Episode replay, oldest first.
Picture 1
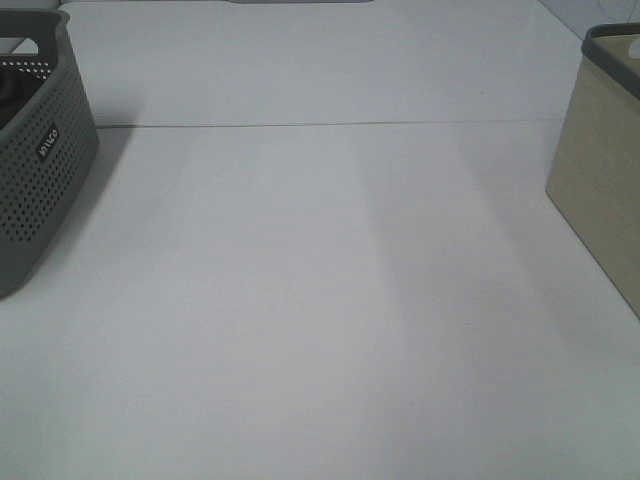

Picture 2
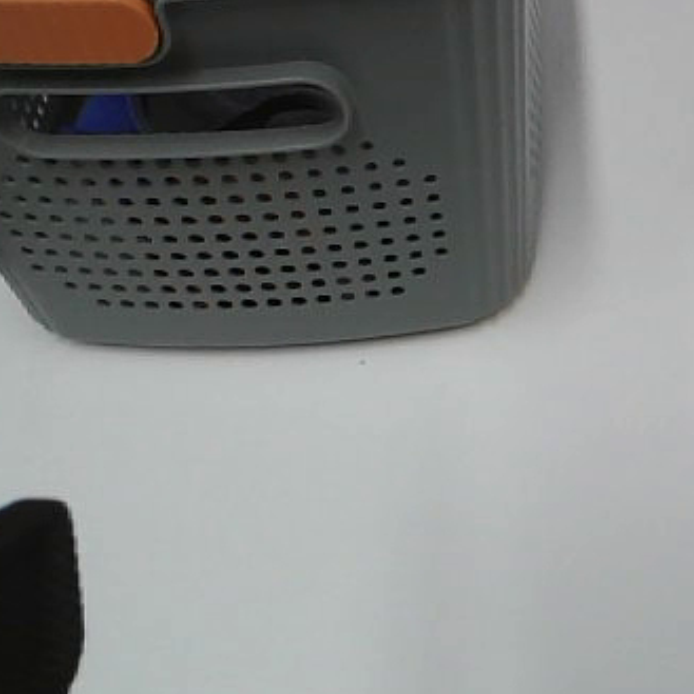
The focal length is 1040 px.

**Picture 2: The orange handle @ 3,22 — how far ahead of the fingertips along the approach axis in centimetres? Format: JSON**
{"estimate_cm": 22.6}

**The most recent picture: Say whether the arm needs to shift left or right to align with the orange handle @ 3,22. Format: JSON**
{"estimate": "left"}

